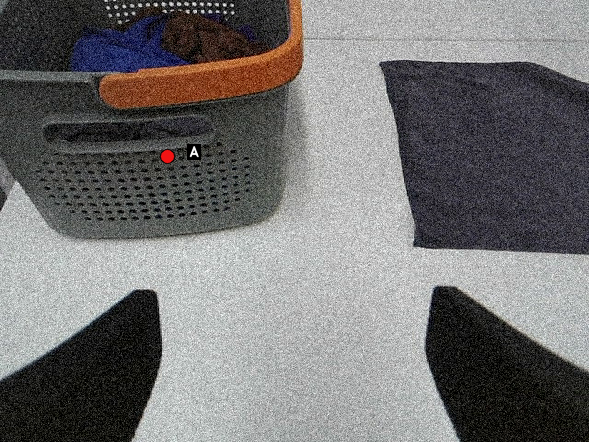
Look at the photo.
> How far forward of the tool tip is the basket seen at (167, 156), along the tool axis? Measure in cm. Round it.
around 24cm
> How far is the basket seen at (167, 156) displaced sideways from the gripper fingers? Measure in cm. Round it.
left by 9cm
